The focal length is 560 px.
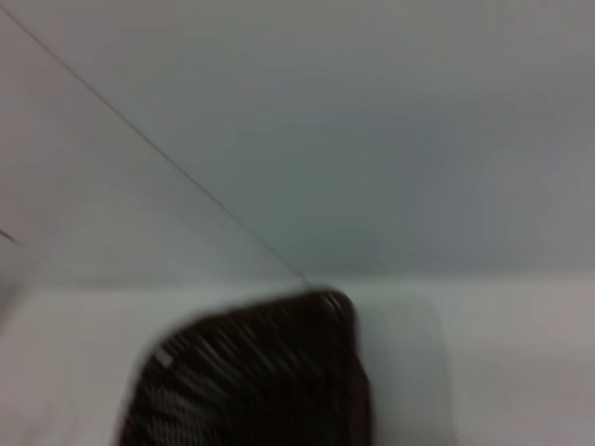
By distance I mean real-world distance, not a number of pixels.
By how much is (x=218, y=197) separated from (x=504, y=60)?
255 millimetres

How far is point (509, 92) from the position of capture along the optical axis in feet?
1.071

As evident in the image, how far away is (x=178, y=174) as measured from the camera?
1.514ft

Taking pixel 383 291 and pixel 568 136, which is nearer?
pixel 568 136

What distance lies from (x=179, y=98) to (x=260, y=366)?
0.259m

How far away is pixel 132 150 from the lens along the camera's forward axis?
0.448 m

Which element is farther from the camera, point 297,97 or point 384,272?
point 384,272

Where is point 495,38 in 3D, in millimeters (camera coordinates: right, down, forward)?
(101, -98, 300)

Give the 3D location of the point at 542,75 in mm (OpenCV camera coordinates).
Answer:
(132, -82, 314)

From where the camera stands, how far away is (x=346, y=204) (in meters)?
0.448

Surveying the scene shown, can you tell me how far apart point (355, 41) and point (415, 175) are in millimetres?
120

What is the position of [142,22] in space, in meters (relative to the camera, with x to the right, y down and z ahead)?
(-0.096, -0.120, 0.338)

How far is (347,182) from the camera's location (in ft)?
1.387

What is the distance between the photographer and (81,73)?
387mm

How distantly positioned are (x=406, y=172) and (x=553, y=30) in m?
0.137

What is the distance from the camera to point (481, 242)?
0.455 metres

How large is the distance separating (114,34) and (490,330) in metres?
0.354

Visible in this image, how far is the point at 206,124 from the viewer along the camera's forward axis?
400 millimetres

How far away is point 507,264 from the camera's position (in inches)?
18.62

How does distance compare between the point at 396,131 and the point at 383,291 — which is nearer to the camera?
the point at 396,131

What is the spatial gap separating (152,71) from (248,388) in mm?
300
